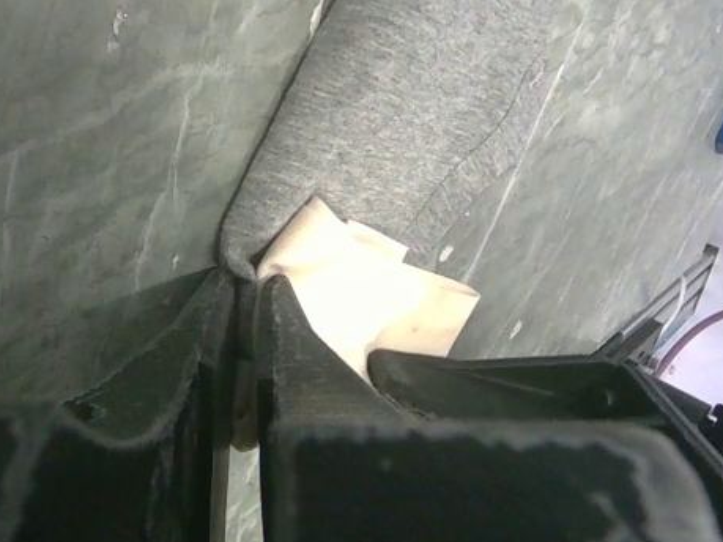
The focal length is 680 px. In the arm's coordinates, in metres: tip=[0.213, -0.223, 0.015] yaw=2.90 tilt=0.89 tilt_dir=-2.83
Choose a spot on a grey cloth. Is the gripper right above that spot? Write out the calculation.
Grey cloth: pixel (404, 122)
Going straight down, the gripper lands at: (230, 272)
Offset right in the picture ≈ 0.051 m
Offset up in the picture ≈ 0.025 m
Picture right, in the arm's axes = (cos(yaw), sin(yaw)) = (cos(2.90), sin(2.90)) = (-0.971, 0.239)
Picture up, in the arm's axes = (-sin(yaw), cos(yaw)) = (-0.239, -0.971)
Move = offset right · picture right + offset up · picture up = 0.051 · (-0.971, 0.239) + 0.025 · (-0.239, -0.971) = (-0.055, -0.012) m
Target = tip + move = (0.213, -0.223) + (-0.055, -0.012) = (0.158, -0.235) m
Distance to move = √((-0.055)² + (-0.012)²) = 0.056 m
Lined up (within 0.02 m)? 0.056 ≥ 0.02, so no
